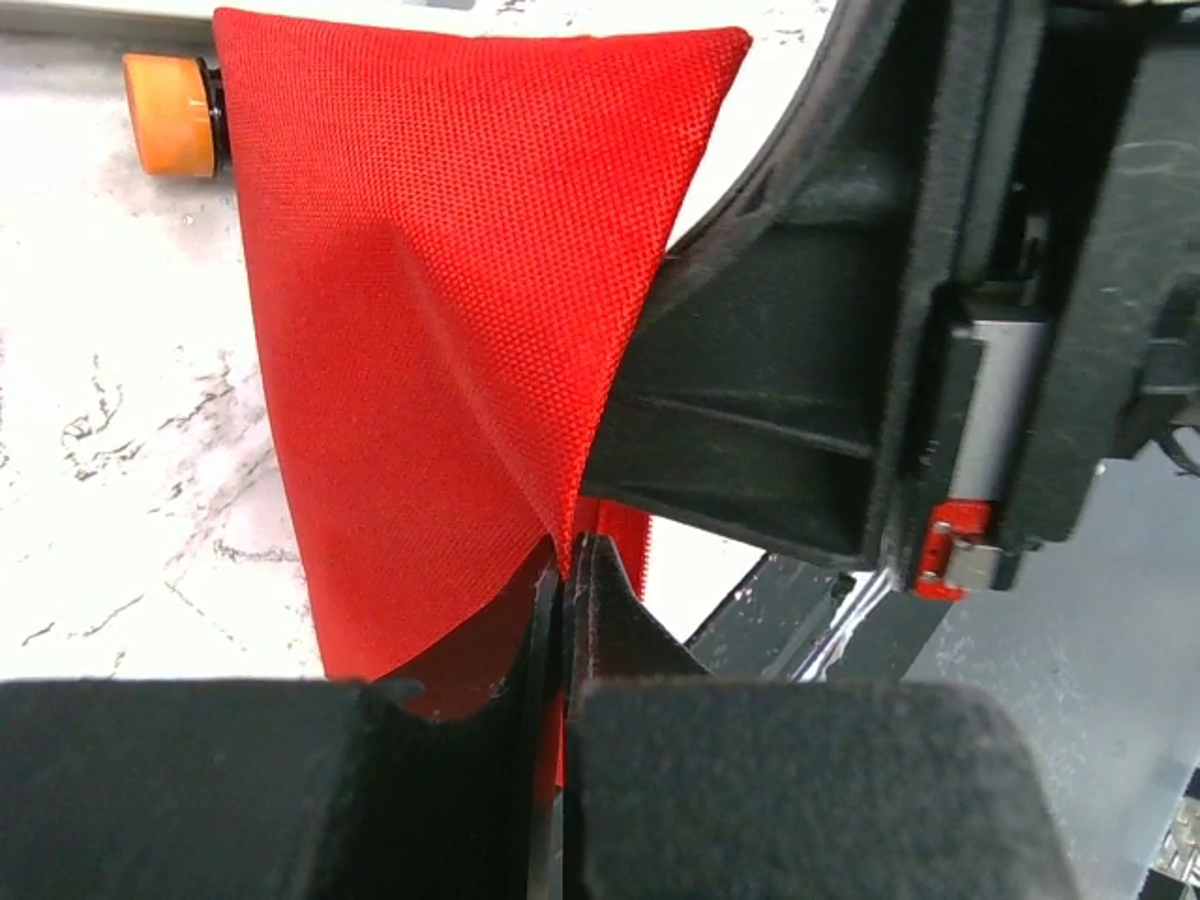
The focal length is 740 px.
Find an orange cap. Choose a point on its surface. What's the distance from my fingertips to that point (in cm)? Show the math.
Where the fingertips would meet: pixel (571, 551), depth ~ 14.9 cm
Orange cap: pixel (164, 85), depth ~ 17.9 cm
Ahead = object depth - fingertip depth = 17.9 - 14.9 = 3.0 cm
Right of the fingertips ~ -10.2 cm
Down from the fingertips ~ -11.1 cm
Distance = sqrt(ahead**2 + right**2 + down**2) = sqrt(3.0**2 + (-10.2)**2 + (-11.1)**2) = 15.4 cm
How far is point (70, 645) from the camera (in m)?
0.201
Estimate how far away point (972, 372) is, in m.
0.098
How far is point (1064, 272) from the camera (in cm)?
9.1
